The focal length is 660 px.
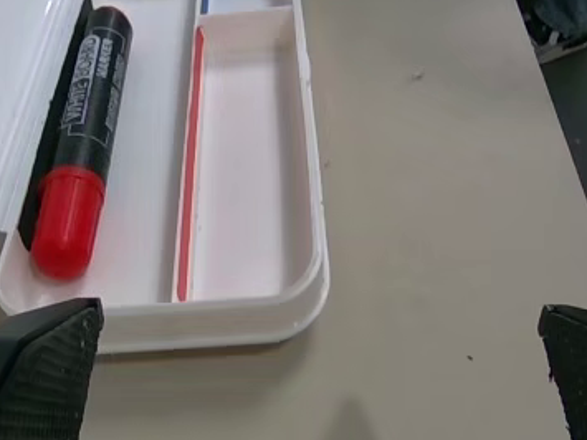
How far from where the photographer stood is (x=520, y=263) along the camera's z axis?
169 millimetres

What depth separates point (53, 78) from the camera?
21.2cm

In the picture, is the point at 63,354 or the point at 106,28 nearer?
the point at 63,354

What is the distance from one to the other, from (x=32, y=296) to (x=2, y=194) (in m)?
0.03

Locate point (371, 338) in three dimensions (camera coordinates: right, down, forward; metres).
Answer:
(0.019, 0.029, 0.156)

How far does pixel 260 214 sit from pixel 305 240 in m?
0.02

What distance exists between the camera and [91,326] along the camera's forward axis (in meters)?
0.10

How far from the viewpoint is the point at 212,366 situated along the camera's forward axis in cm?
15.4

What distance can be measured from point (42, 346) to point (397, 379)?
9.3cm

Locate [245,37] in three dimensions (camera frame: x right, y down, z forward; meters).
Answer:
(-0.017, -0.064, 0.236)

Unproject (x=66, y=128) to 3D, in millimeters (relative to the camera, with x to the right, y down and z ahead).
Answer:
(-68, -27, 195)

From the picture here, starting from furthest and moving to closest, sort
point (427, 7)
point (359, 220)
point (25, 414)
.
point (427, 7), point (359, 220), point (25, 414)

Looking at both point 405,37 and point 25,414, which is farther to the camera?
point 405,37

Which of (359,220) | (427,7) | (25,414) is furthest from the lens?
(427,7)

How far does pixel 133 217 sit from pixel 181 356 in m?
0.05

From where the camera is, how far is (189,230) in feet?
0.60

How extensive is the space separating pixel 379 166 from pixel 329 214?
24 mm

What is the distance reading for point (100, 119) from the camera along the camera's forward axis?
0.652ft

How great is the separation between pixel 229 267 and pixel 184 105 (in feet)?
0.24

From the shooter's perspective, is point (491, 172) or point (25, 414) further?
point (491, 172)

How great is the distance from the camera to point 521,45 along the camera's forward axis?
0.23m

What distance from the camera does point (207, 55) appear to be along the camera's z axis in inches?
9.22

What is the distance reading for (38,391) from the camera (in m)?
0.07
